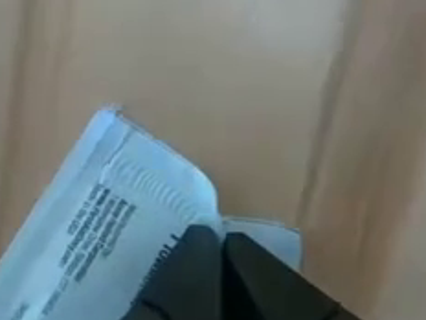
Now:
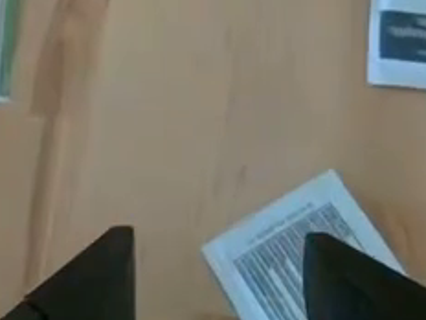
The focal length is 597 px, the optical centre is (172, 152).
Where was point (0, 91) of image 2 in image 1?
out of view
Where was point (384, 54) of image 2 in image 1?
out of view
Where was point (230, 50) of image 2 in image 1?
out of view
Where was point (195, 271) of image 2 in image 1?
out of view
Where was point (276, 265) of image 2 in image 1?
out of view
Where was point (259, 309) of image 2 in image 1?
out of view
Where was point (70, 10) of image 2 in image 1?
out of view
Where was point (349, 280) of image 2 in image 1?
on the gripper
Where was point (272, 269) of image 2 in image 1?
out of view
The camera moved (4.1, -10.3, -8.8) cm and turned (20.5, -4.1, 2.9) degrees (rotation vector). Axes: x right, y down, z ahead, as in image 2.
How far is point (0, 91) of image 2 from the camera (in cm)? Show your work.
Same point in image 1: out of view, so can't triangulate
Estimated depth ≈ 22.8 cm
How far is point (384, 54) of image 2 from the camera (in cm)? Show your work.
Same point in image 1: out of view, so can't triangulate
Estimated depth ≈ 22.9 cm
